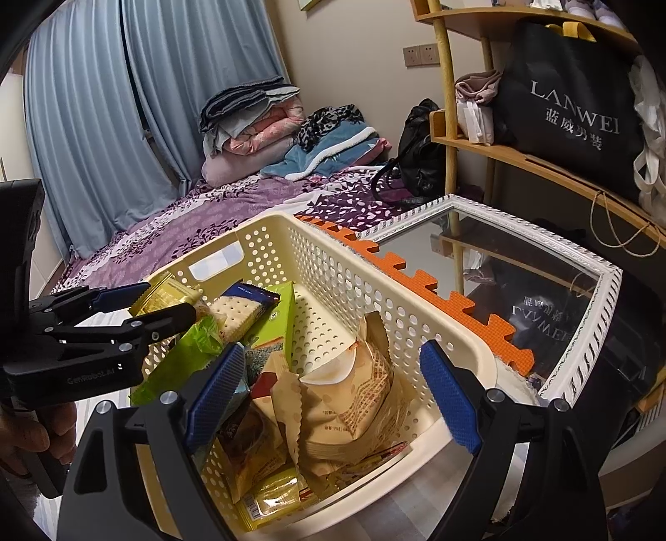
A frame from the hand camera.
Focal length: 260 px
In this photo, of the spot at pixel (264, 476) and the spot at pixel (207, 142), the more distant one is the spot at pixel (207, 142).
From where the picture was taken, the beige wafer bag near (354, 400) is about 11.8 cm away.
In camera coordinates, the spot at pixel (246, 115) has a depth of 107.0 cm.
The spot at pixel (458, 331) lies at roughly 11.8 cm from the camera.
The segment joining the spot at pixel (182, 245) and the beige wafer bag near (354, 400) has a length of 89.4 cm.
